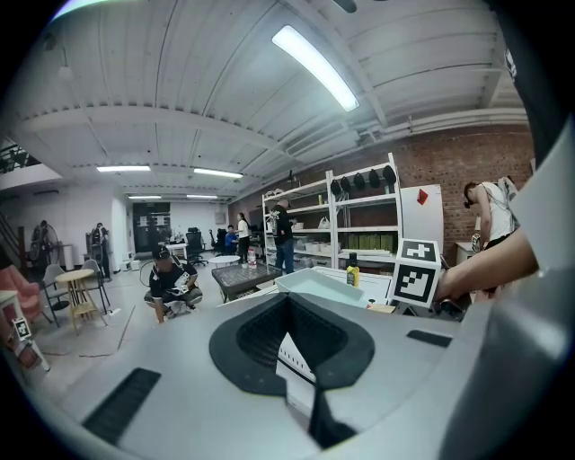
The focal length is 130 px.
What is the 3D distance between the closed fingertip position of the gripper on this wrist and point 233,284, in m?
1.179

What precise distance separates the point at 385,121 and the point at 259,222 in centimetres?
412.1

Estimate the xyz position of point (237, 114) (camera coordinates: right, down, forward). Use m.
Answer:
(-0.767, -1.800, 1.695)

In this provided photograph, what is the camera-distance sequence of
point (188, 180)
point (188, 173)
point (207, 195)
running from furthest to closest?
point (207, 195), point (188, 180), point (188, 173)

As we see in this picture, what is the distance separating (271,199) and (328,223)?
5.549 ft

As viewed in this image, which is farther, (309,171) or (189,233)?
(189,233)

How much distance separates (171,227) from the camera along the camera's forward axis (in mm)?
4607

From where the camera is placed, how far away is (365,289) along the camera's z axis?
60.1 centimetres

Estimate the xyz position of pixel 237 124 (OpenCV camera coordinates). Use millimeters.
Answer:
(-840, -1801, 1928)

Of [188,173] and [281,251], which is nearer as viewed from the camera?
[281,251]

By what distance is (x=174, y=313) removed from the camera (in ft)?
4.631

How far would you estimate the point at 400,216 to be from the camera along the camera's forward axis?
4.639ft

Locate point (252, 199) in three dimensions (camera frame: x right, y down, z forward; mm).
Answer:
(-1322, -1165, 5210)

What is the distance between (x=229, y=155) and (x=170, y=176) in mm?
2246

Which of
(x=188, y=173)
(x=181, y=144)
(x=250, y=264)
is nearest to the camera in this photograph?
(x=250, y=264)

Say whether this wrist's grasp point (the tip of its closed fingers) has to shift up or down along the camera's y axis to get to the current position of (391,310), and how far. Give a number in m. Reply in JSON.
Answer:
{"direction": "down", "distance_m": 0.106}

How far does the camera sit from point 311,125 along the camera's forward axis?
205.4 cm

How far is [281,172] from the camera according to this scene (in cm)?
389.6

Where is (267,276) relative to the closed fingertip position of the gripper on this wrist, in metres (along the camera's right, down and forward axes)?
(-0.198, 0.427, 1.192)

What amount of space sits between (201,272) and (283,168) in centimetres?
378.3

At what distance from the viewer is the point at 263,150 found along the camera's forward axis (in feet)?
9.548

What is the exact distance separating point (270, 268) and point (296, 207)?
7.321 feet

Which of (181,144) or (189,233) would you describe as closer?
(181,144)

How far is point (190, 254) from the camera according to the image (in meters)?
3.996

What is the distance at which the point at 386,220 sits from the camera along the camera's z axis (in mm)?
2045

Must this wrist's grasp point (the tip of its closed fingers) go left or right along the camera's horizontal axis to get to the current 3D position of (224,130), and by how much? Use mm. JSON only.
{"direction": "left", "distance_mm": 1012}

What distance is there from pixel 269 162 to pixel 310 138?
5.041ft
